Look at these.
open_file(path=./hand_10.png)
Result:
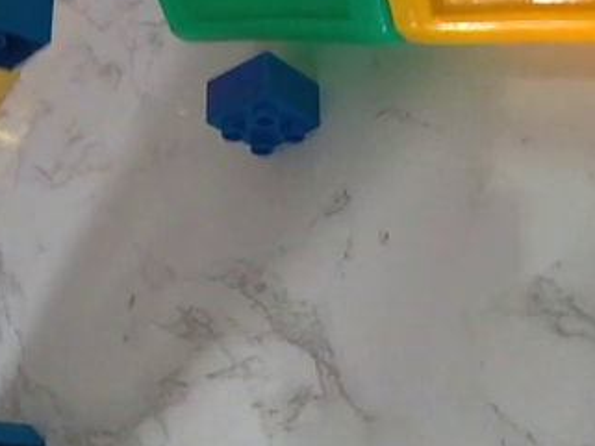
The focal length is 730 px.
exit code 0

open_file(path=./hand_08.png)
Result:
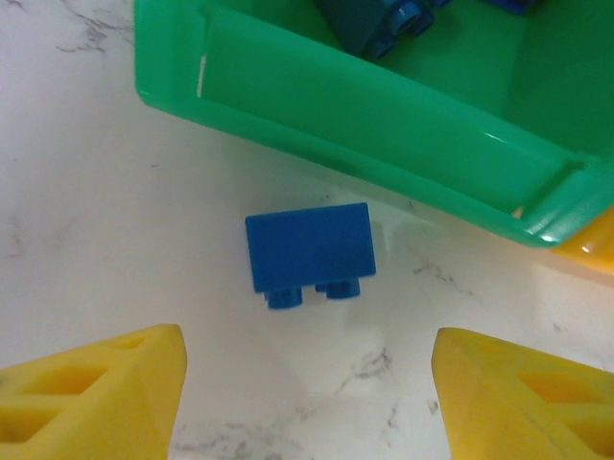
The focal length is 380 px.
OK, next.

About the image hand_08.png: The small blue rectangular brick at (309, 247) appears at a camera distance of 3.8 inches.
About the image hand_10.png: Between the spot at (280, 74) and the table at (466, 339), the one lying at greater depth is the spot at (280, 74).
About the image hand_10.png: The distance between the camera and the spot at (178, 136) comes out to 13.4 inches.
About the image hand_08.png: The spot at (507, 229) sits 4.0 inches from the camera.
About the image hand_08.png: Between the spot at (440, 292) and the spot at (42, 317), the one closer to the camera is the spot at (42, 317).
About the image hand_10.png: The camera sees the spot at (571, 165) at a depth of 8.3 inches.
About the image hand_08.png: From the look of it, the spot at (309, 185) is 5.0 inches from the camera.
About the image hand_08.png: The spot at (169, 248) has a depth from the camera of 4.7 inches.
